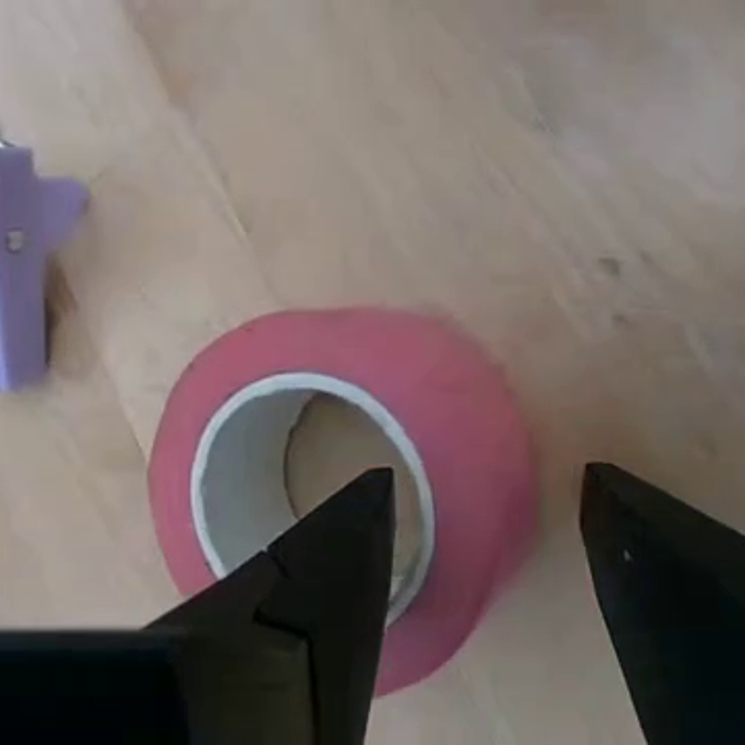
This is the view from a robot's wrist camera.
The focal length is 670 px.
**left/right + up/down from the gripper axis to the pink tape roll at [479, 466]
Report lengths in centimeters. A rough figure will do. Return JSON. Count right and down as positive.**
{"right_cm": 0, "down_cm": -1}

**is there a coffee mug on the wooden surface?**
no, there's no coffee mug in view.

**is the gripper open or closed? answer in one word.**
open

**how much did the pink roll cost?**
i can't tell its price from the photo.

